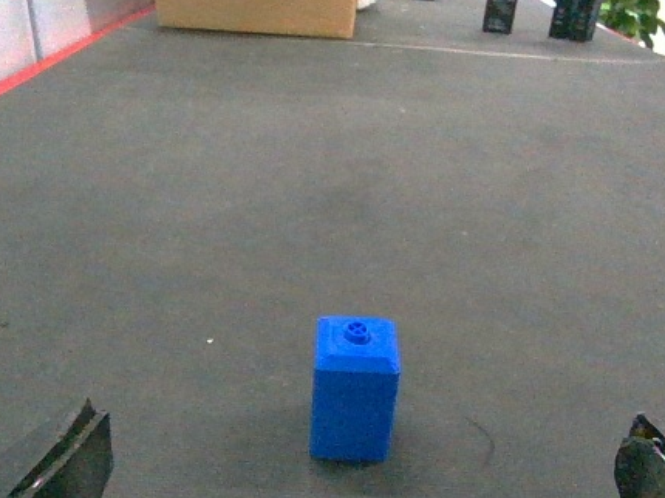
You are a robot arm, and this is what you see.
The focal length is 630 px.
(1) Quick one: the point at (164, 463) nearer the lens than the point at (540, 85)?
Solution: yes
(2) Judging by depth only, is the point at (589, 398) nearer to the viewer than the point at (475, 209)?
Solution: yes
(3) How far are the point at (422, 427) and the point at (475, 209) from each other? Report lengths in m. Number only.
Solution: 0.335
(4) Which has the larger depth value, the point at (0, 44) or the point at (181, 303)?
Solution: point at (0, 44)
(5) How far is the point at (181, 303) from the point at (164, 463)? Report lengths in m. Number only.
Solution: 0.157
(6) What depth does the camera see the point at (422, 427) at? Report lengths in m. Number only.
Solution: 0.375
